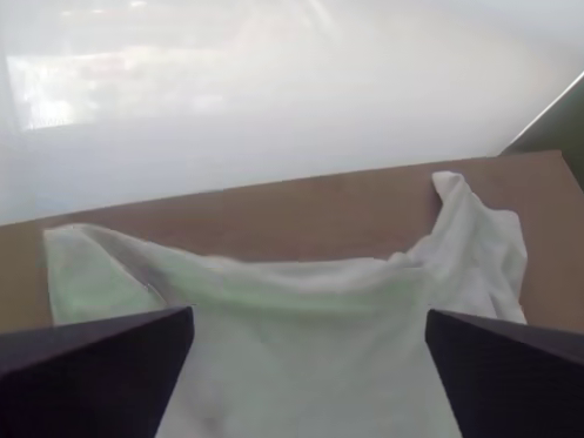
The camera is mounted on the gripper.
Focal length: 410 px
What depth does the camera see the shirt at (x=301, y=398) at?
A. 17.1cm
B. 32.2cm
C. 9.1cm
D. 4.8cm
B. 32.2cm
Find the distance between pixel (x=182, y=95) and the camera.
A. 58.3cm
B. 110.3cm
A. 58.3cm
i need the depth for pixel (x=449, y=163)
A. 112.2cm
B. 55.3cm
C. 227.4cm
B. 55.3cm
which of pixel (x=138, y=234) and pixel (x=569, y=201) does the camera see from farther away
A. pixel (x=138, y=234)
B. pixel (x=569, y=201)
B. pixel (x=569, y=201)
